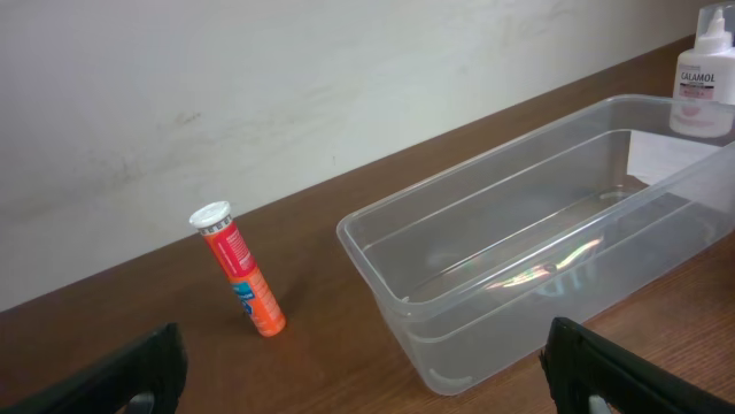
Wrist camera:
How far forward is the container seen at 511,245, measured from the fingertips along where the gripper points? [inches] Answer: 9.6
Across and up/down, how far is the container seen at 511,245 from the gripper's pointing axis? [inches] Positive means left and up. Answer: (-5.6, -4.9)
